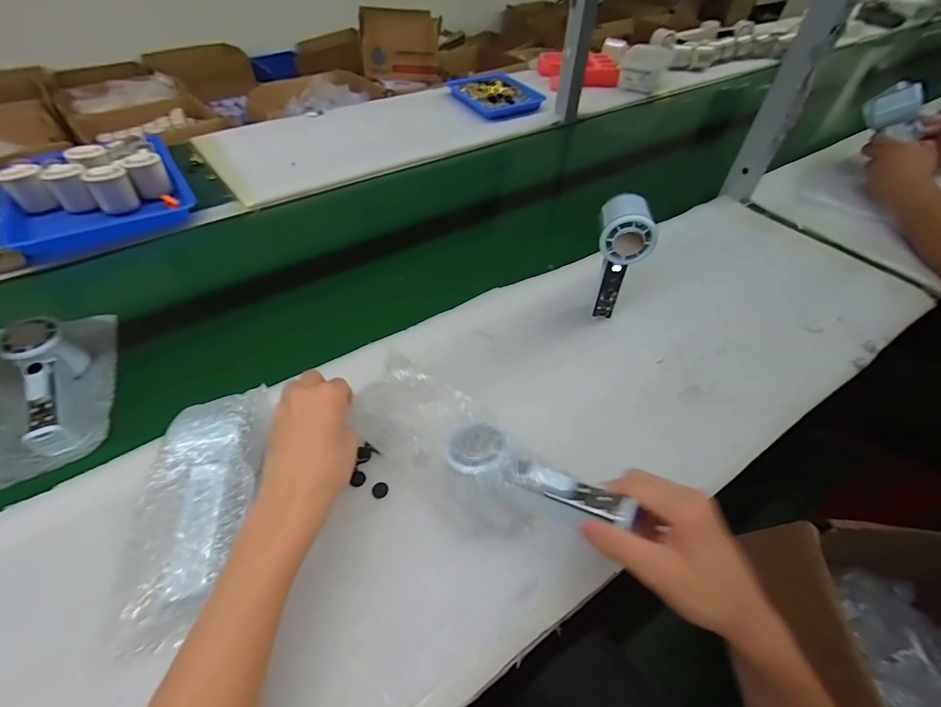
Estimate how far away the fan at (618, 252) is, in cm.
50.1
